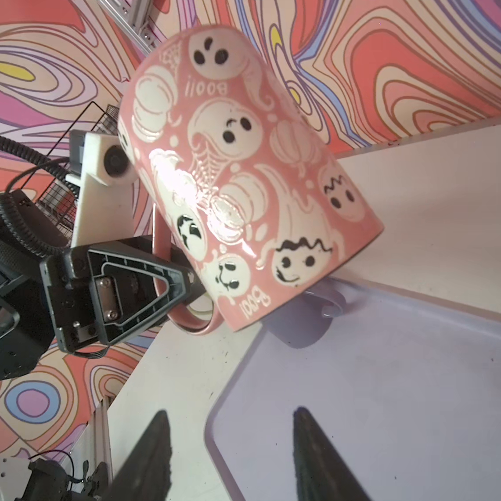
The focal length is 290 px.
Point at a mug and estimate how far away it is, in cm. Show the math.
Pixel: (267, 216)
Edge pixels: (135, 72), (294, 296)
Size in pixels = √((294 − 135)² + (296 − 72)²) = 275 px
Real size ≈ 11.1 cm
Distance = focal length × real size ÷ size in pixels = 290 × 11.1 ÷ 275 = 11.7 cm
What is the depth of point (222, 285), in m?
0.127
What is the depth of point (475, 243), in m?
0.292
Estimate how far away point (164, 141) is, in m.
0.125
